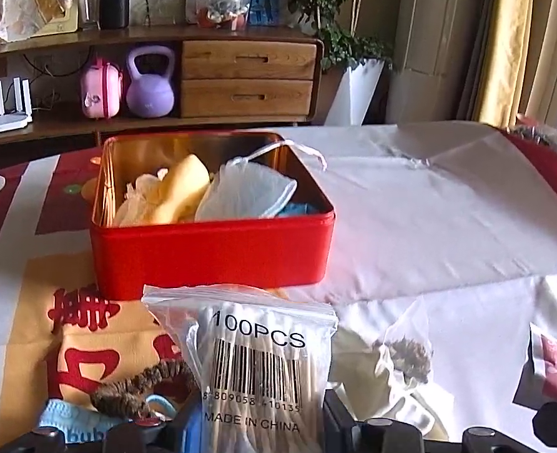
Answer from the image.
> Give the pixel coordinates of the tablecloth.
(456, 221)
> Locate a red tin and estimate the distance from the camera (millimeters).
(212, 252), 325 mm
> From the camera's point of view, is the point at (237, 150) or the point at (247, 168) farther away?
point at (237, 150)
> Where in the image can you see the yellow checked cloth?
not found
